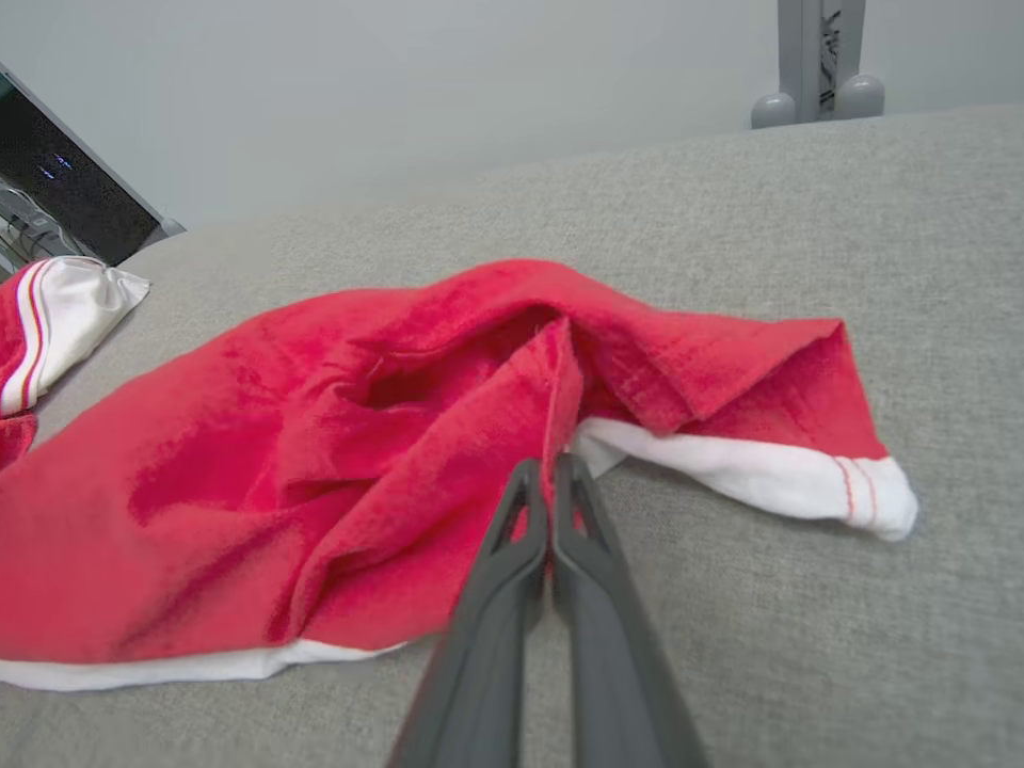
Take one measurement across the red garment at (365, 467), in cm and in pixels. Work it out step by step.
Actual size ≈ 10.6 cm
Endpoints: (326, 294), (406, 641)
Size in the image = sqrt((406 - 326)^2 + (641 - 294)^2) = 356 px
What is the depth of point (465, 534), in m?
0.138
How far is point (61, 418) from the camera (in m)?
0.318
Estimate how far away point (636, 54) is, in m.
0.479
